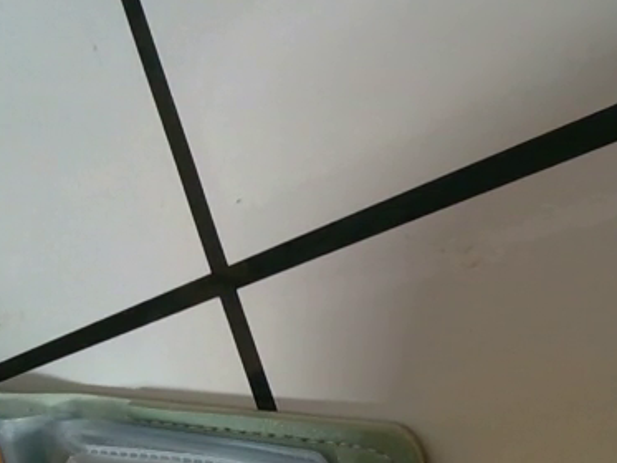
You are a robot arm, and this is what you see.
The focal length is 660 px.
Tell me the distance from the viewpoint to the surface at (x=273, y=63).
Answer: In this image, the depth of the surface at (x=273, y=63) is roughly 3.8 inches.
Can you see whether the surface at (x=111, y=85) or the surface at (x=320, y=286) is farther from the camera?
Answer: In this photo, of the surface at (x=111, y=85) and the surface at (x=320, y=286), the more distant one is the surface at (x=111, y=85).
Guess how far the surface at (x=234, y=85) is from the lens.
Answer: The surface at (x=234, y=85) has a depth from the camera of 4.0 inches.
